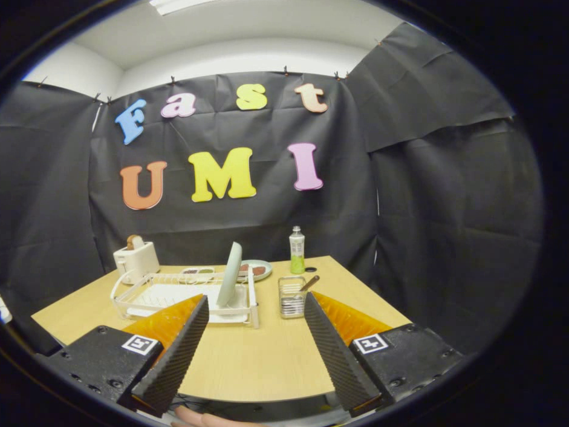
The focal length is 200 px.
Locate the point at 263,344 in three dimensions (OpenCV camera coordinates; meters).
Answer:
(-0.031, 0.312, 0.316)

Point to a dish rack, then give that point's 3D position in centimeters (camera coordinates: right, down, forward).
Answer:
(132,299), at (-47.8, 31.9, 41.8)

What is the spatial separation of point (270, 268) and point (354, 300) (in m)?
0.394

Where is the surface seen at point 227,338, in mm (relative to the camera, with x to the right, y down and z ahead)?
(-116, 317, 331)

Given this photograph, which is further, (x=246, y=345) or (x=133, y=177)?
(x=133, y=177)

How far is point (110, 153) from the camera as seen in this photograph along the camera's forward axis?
812 mm

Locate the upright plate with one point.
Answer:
(229,273)

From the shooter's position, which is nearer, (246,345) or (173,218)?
(246,345)

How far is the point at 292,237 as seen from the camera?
0.750m

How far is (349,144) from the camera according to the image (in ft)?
3.573

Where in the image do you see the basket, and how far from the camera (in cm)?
(292,298), 47.6 cm

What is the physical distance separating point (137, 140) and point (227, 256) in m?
1.009

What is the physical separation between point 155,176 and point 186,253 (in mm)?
535

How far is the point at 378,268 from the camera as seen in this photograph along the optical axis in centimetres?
107.7

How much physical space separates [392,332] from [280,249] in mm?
983

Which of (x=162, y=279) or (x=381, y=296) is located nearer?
(x=162, y=279)

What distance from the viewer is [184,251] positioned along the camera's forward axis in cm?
94.1

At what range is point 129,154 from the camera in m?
0.855

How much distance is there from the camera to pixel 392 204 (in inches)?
38.10

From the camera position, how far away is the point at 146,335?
0.062 meters
